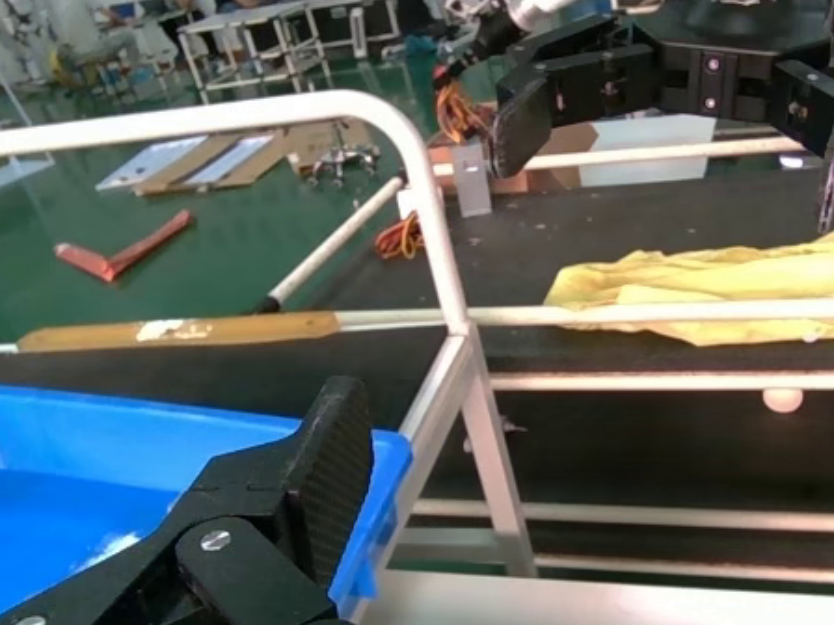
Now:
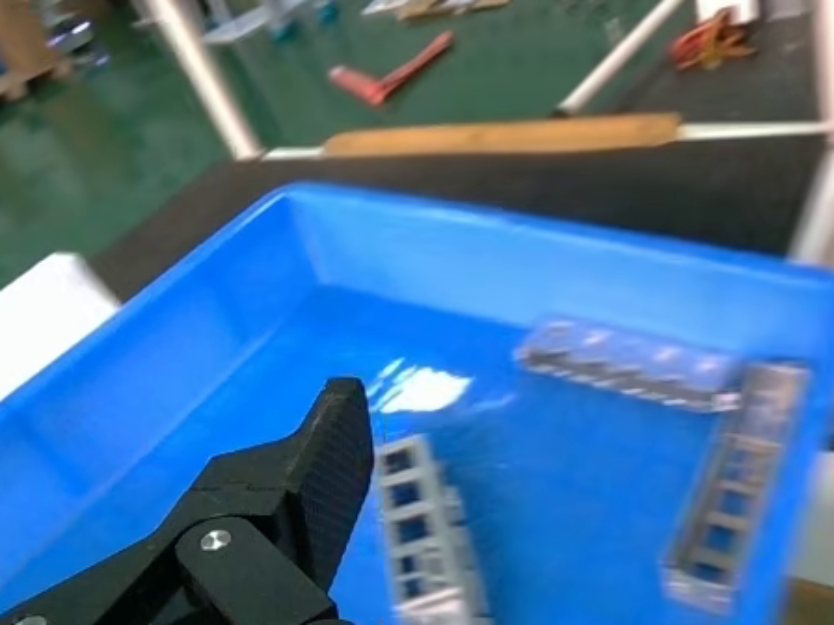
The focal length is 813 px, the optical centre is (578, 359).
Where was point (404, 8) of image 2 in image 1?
[142, 185]
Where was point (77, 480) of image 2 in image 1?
out of view
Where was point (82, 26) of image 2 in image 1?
out of view
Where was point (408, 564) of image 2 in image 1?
out of view
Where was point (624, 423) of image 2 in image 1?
hidden
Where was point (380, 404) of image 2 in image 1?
hidden
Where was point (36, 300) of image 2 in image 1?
out of view
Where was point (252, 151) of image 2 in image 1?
out of view
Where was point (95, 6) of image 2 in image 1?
out of view
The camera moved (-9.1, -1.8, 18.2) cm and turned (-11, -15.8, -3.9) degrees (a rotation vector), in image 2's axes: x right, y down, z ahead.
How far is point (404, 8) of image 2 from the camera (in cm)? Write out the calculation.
Match in image 1: (142, 185)
Lens distortion: small
Without the rotation = (142, 185) rotated by (11, 15.8, 3.9) degrees = (399, 17)
Parallax in y = 17 - 8 = 9 px, too small to triangulate
Depth by eye ≈ 448.3 cm
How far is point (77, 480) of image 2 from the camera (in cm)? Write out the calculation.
Match in image 1: out of view, so can't triangulate
Depth by eye ≈ 40.9 cm
